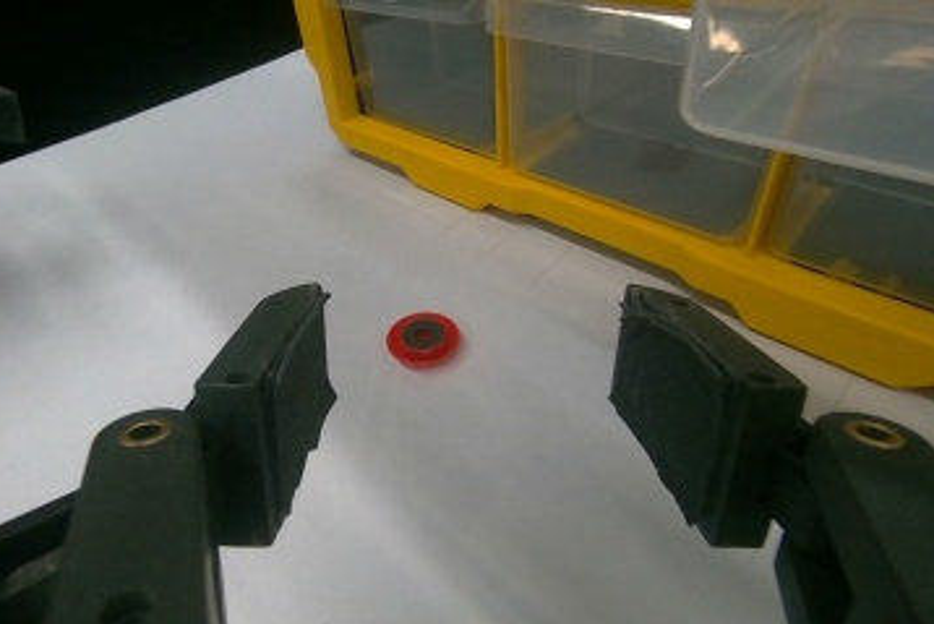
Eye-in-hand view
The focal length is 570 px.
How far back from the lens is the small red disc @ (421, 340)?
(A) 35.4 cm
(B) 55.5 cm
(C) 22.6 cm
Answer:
C
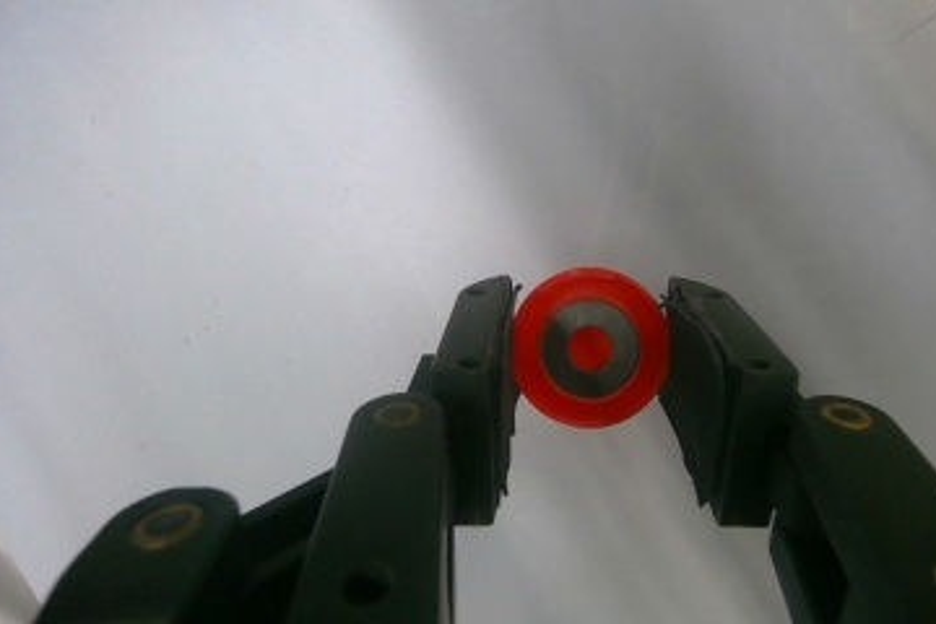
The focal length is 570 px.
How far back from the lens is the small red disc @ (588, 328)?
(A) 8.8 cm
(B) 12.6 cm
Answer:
A
